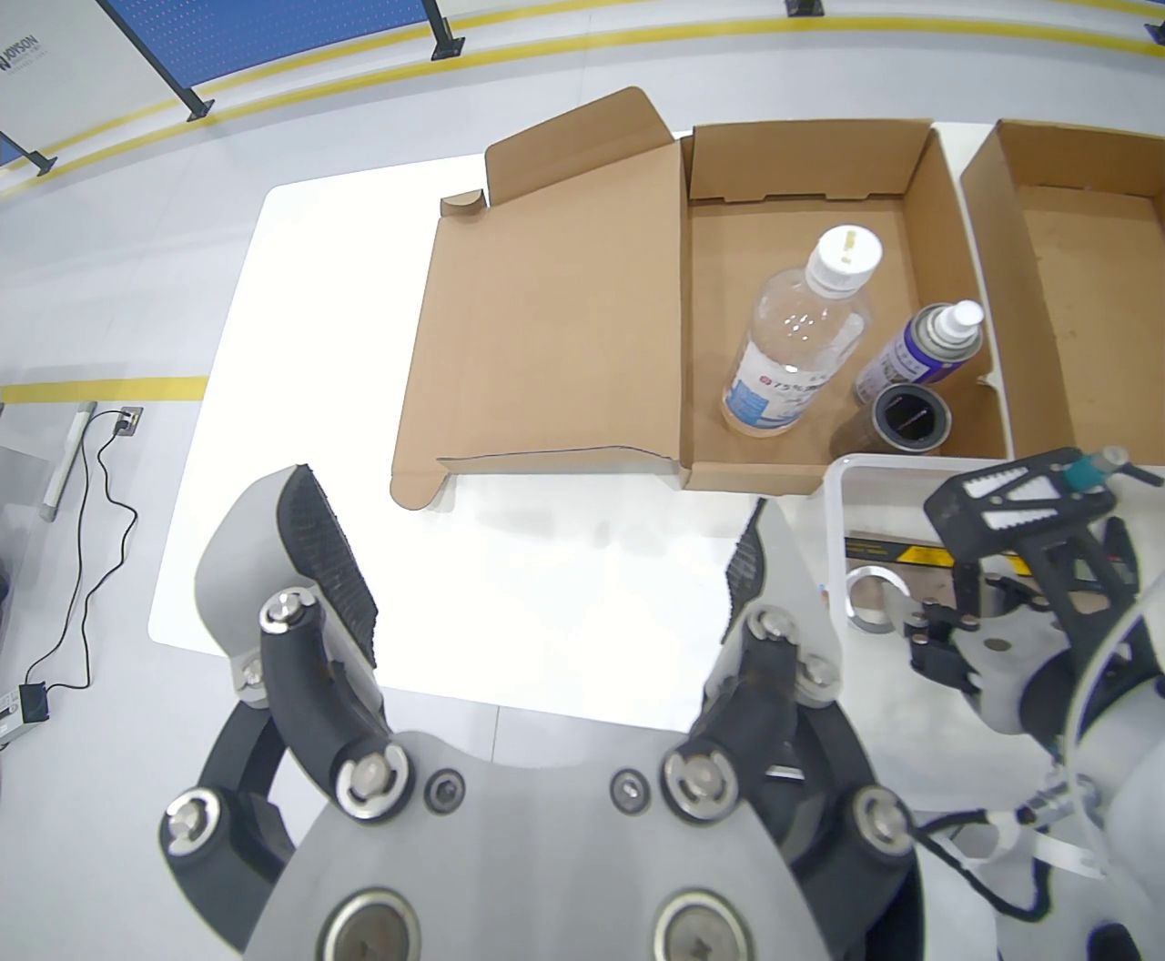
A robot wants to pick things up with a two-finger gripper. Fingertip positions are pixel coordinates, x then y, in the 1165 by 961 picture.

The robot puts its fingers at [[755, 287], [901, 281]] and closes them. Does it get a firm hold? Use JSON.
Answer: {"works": true}

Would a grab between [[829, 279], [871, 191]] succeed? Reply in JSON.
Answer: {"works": false, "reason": "finger_hits_object"}

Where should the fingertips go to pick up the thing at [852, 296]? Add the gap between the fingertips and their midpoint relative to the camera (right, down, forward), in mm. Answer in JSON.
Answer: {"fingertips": [[759, 284], [888, 318]], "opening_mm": 69, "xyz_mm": [147, -100, 230]}

